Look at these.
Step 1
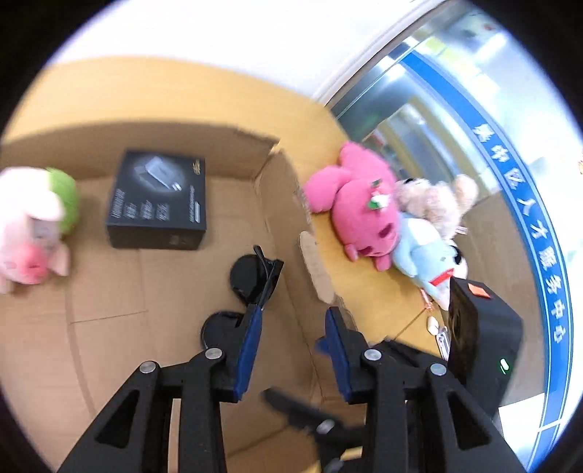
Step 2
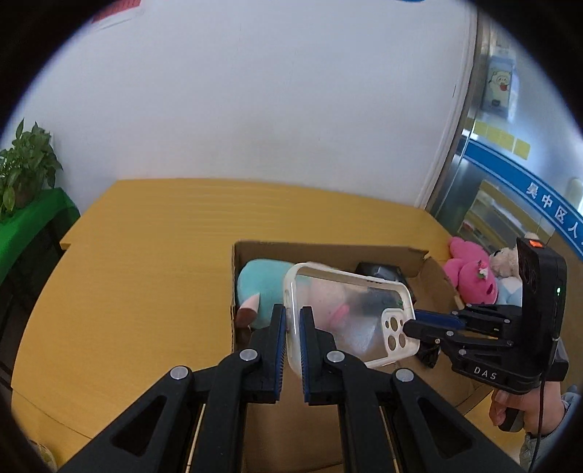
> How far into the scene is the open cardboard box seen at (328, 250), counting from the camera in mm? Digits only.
409
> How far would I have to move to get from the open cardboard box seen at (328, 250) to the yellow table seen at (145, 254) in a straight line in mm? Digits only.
370
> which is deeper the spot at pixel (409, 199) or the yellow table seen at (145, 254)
spot at pixel (409, 199)
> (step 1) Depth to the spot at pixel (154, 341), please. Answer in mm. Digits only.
168
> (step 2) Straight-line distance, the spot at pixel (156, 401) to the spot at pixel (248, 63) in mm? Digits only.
774
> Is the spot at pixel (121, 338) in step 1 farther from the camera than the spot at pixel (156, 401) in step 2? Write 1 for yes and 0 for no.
1
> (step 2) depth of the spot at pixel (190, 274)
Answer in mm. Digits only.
383
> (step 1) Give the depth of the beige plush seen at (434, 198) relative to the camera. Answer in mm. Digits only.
389
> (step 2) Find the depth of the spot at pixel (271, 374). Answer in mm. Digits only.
73
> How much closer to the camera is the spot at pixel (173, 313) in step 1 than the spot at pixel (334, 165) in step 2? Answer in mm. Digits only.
592
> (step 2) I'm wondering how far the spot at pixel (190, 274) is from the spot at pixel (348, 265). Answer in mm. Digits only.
310
